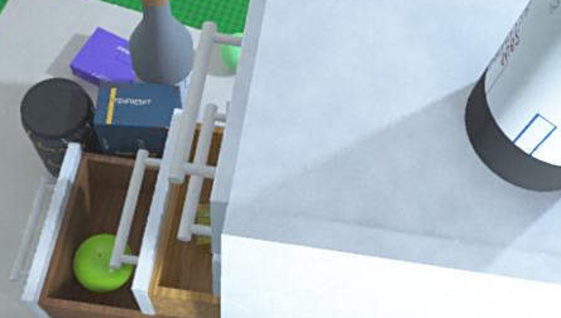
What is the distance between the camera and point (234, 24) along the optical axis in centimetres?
213.5

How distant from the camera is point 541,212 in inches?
16.68

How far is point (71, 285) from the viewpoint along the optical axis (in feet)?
2.99

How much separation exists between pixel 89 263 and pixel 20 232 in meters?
0.15

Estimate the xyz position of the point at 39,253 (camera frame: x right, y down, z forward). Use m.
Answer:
(-0.263, 0.102, 0.814)

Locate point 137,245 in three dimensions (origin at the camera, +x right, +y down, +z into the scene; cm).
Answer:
(-18.2, 11.0, 93.8)

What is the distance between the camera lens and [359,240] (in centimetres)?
40.8

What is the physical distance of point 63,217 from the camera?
853 mm

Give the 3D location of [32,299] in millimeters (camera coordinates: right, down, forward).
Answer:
(-264, 149, 794)

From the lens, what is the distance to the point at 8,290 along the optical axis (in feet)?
3.03

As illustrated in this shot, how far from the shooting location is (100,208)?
3.129 ft

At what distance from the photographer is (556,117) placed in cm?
35.6

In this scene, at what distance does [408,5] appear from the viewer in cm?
47.7
